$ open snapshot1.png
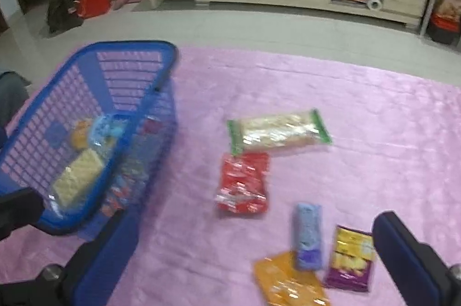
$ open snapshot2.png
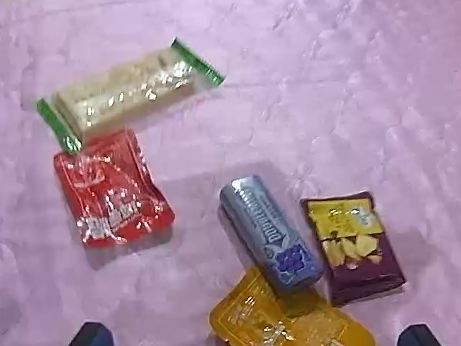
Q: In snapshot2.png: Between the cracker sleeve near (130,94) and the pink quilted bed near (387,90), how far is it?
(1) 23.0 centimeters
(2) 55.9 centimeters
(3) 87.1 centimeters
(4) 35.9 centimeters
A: (1) 23.0 centimeters
